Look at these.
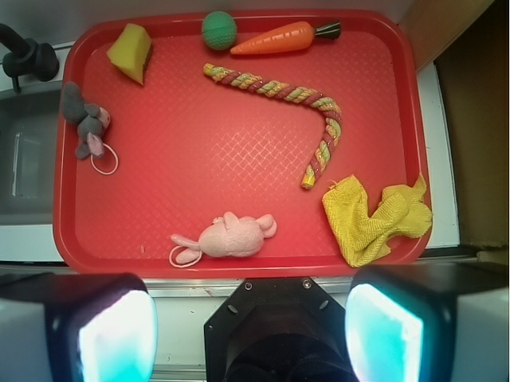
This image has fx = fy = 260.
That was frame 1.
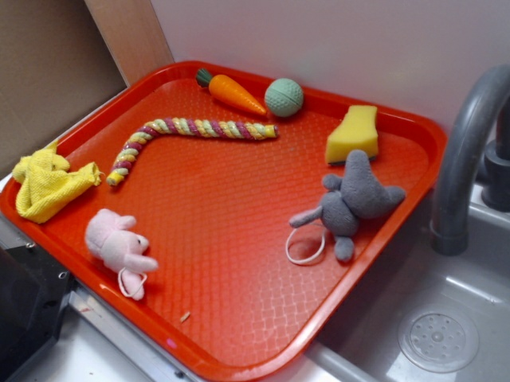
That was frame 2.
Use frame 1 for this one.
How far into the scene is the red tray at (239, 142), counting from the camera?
32.5 centimetres or so.
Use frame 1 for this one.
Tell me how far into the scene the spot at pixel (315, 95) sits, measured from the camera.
Roughly 31.5 centimetres.
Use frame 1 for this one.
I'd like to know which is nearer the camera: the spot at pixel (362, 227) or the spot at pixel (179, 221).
That's the spot at pixel (362, 227).
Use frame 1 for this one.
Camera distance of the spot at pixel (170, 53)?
I'd estimate 33.9 centimetres.
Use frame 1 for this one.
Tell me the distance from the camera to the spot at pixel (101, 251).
Roughly 31.6 centimetres from the viewpoint.
